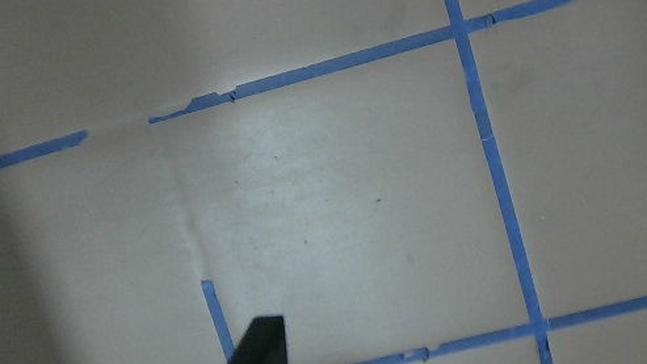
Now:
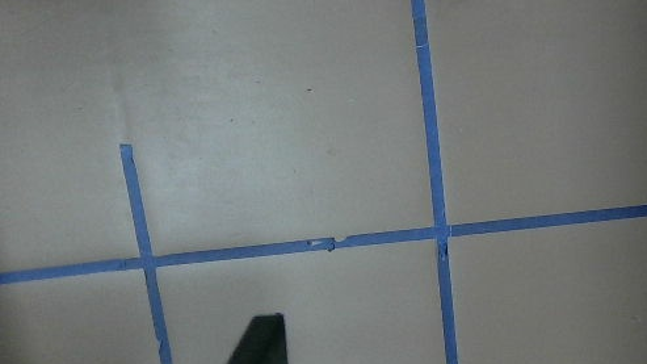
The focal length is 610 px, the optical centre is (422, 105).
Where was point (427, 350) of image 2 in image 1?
out of view
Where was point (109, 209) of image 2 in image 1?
[200, 346]
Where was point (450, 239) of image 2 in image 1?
[550, 334]
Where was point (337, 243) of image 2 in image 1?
[431, 353]
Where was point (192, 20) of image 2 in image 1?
[253, 149]
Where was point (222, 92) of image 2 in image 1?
[293, 216]
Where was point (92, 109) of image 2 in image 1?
[170, 251]
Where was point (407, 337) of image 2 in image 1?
out of view
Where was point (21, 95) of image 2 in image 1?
[101, 246]
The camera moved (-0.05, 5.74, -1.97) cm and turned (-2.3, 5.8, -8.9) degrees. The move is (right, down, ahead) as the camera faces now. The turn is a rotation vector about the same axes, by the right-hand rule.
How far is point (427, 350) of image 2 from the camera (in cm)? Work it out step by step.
In image 1: out of view, so can't triangulate
Depth by eye ~ 52.9 cm
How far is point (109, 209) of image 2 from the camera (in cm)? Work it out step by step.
In image 1: (200, 346)
Lens distortion: small
With the camera's turn undone = (200, 346) rotated by (2.3, -5.8, 8.9) degrees = (97, 286)
Shift in y = 286 - 209 = 77 px
Pixels from centre = 286 - 105 = 181 px
Depth = (focal length * move down - pixels from centre * move ahead) / shift = (610 * 5.74 - 181 * (-1.97)) / 77 = (3501.4 - (-356.57)) / 77 = 3857.97 / 77 = 50.1 cm
